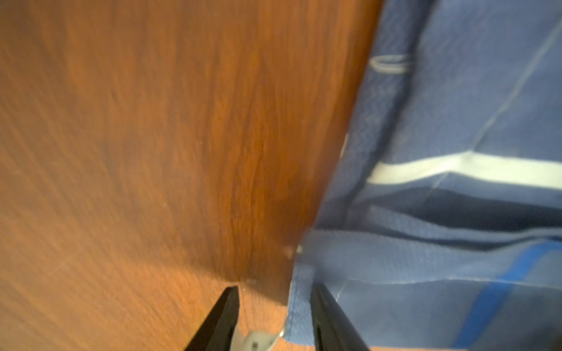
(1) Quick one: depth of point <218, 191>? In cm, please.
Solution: 7.8 centimeters.
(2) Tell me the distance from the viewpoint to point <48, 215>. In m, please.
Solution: 0.083 meters.
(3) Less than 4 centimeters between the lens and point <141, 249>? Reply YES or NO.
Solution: NO.
